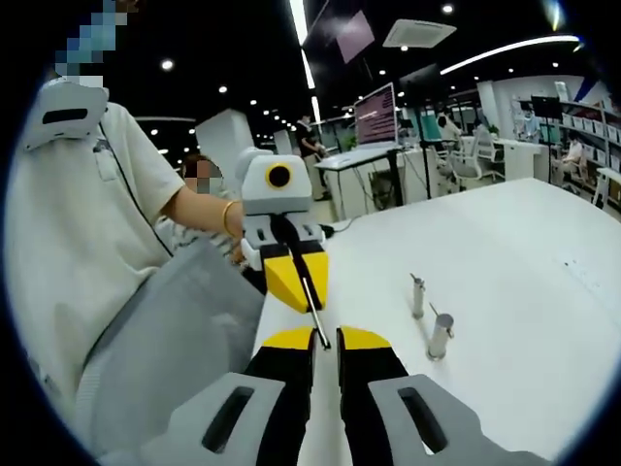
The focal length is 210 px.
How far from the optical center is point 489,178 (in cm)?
268.9

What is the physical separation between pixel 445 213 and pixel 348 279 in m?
0.35

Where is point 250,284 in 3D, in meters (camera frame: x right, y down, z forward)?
(-0.138, 0.094, 0.380)

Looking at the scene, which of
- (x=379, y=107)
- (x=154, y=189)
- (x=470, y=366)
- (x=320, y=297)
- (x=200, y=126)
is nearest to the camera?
(x=320, y=297)

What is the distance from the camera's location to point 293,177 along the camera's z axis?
0.665ft

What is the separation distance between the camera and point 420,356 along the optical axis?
18.9cm

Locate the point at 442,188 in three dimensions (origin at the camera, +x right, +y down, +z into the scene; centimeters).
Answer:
(158.9, -63.1, 228.4)

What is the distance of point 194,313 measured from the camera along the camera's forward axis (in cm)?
24.3

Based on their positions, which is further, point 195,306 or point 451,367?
point 195,306

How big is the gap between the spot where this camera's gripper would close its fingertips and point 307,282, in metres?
0.04

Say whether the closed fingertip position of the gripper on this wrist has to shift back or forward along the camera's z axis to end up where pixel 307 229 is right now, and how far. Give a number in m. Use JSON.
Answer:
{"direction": "forward", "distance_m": 0.076}

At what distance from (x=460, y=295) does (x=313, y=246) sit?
0.24 m

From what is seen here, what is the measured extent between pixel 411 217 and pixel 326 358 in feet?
1.42

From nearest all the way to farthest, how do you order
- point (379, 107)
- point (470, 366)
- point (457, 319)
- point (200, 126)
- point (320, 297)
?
point (320, 297) → point (470, 366) → point (457, 319) → point (379, 107) → point (200, 126)

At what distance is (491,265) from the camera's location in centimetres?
26.9

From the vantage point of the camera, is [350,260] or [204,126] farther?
[204,126]

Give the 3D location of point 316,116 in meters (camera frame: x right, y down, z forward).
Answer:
(-0.114, -3.361, 4.987)

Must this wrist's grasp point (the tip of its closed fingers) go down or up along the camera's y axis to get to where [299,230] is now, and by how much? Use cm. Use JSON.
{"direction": "up", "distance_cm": 6.8}

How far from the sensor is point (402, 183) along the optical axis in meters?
2.01

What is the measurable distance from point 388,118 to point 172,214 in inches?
28.10

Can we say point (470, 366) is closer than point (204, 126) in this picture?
Yes

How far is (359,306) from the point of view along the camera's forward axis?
0.30 metres

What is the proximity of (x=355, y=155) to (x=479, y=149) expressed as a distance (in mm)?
3406

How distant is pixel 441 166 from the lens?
2.05 meters

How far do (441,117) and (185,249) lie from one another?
14.438 ft

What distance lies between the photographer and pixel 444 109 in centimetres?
416.2

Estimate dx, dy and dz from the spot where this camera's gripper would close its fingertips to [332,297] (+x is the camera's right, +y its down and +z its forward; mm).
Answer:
(15, 39, 206)
